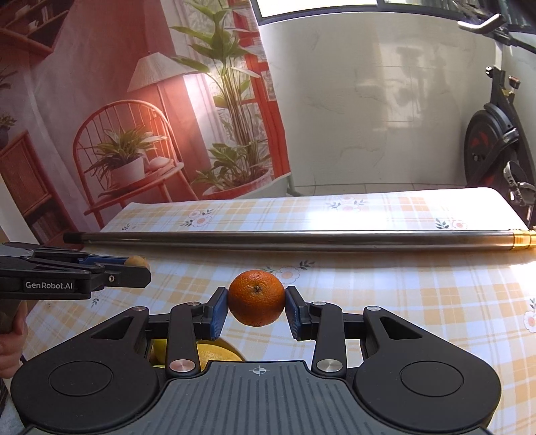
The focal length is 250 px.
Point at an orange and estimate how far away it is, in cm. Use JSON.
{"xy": [255, 298], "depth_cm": 13.1}
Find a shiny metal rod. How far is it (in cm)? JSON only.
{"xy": [440, 239], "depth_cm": 25.1}
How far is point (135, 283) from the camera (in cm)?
18.7
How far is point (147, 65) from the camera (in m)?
0.704
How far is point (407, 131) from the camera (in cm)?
107.1
